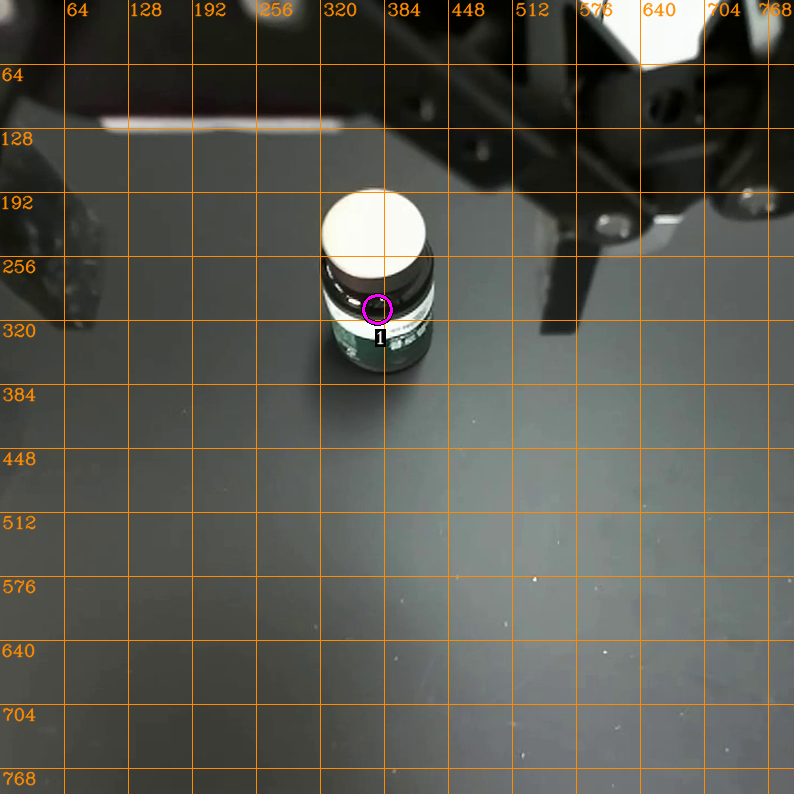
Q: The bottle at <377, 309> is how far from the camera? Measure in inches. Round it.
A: Somewhere near 17 in.
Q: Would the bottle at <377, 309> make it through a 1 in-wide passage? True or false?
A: False
